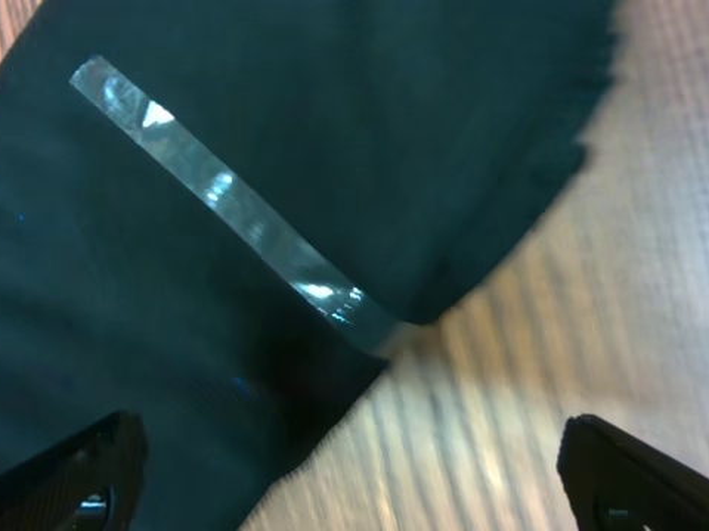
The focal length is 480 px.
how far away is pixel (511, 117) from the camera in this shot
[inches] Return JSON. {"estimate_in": 5}
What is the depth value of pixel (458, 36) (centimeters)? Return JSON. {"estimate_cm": 13}
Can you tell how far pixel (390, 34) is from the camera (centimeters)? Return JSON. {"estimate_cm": 13}
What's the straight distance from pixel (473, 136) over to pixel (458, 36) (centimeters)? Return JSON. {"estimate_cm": 3}
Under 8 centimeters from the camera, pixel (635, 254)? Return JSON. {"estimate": false}
